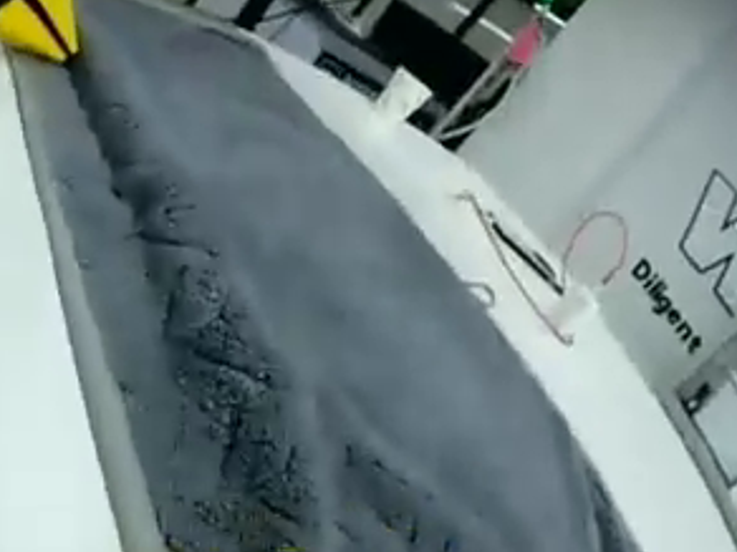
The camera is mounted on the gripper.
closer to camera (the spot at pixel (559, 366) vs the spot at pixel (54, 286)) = the spot at pixel (54, 286)
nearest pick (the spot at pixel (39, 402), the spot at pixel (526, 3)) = the spot at pixel (39, 402)
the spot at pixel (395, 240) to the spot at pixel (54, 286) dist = 0.253m
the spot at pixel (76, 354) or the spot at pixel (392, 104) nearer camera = the spot at pixel (76, 354)
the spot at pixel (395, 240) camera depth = 0.363m
